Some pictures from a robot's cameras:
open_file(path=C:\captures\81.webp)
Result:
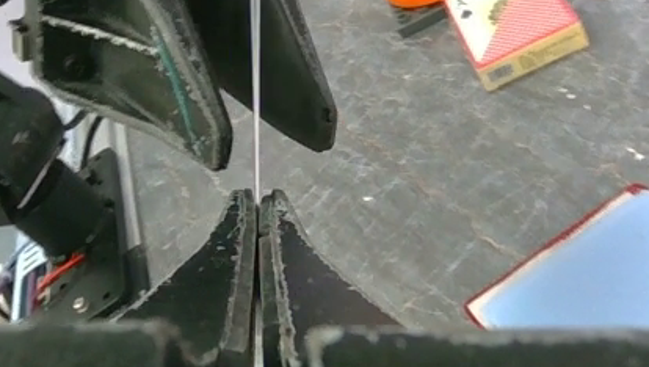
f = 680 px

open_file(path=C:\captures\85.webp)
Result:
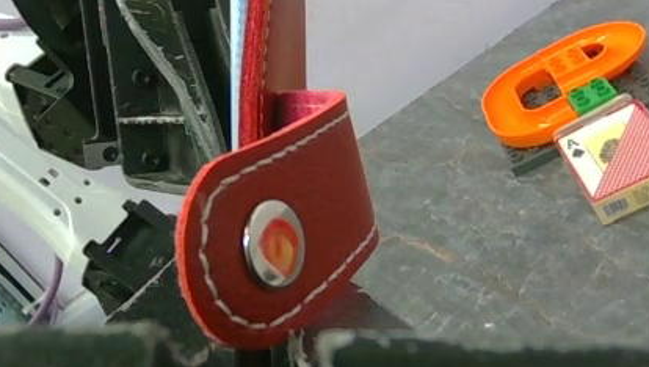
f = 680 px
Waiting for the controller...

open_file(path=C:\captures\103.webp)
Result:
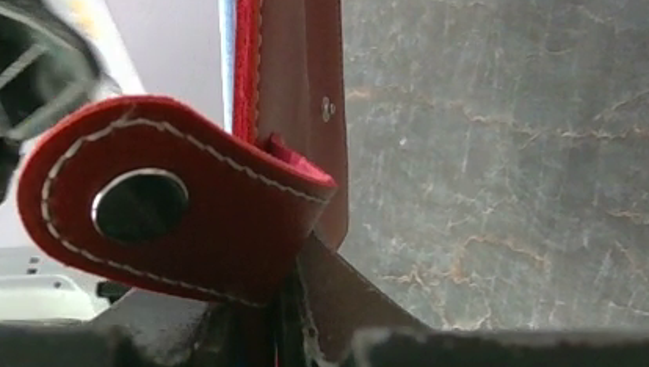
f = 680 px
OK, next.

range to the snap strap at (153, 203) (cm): 7.6
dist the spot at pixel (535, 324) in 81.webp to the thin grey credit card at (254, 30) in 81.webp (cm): 18.7
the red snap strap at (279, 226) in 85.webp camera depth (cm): 8.7
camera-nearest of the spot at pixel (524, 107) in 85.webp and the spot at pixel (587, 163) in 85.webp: spot at pixel (587, 163) in 85.webp
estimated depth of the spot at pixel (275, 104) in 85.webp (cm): 11.2
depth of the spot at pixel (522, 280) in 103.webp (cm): 27.4
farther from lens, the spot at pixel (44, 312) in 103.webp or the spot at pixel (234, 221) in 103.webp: spot at pixel (44, 312) in 103.webp
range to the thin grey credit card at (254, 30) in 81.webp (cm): 19.8
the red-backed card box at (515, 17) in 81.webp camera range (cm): 43.3
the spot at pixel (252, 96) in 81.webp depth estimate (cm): 21.6
